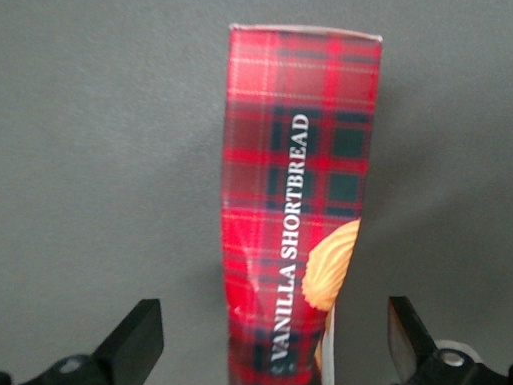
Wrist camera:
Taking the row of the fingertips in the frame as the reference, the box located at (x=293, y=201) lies above it.
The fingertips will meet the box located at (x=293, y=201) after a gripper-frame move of 0 inches to the right, 2 inches up and 2 inches back.
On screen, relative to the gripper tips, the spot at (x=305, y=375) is lower.
